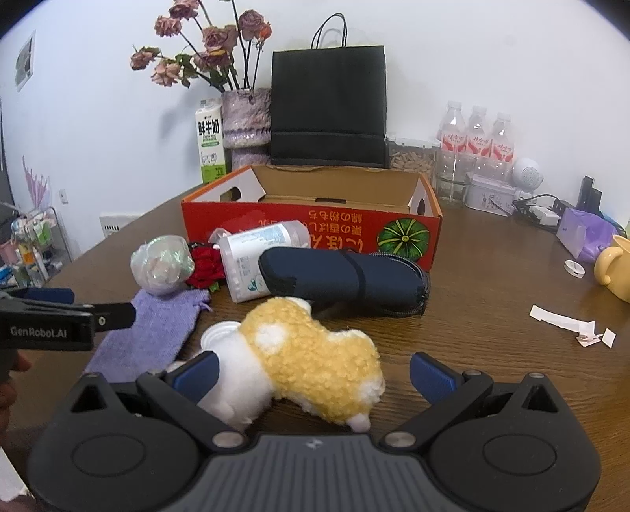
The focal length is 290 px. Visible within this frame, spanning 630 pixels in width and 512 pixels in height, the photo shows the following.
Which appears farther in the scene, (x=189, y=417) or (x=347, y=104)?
(x=347, y=104)

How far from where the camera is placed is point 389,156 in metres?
0.57

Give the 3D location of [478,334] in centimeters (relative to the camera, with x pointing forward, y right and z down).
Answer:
(24.5, 15.5, 4.8)

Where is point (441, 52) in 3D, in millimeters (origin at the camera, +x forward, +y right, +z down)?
(476, 293, -542)

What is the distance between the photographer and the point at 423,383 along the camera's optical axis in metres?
0.12

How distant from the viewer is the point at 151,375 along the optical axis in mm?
81

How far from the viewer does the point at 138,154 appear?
0.86m

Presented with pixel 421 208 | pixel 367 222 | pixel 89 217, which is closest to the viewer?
pixel 367 222

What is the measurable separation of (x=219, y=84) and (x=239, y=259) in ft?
1.87

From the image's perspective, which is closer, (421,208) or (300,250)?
(300,250)

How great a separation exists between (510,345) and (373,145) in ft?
1.59

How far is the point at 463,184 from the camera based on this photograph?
0.53m

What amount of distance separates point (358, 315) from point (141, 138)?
3.390ft

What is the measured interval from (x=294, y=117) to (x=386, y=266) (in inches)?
19.33

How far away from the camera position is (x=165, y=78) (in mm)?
474

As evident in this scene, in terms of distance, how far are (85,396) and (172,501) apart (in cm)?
5.3

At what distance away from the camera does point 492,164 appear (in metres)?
0.54

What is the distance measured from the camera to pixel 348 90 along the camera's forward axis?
511mm

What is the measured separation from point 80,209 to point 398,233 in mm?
1592

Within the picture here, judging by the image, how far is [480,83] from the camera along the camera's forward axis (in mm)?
486

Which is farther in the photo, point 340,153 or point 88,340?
point 340,153

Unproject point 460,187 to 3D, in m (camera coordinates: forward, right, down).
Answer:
(0.531, 0.299, -0.200)

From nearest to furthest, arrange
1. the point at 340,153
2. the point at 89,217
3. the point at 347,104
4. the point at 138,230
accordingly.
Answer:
1. the point at 138,230
2. the point at 347,104
3. the point at 340,153
4. the point at 89,217
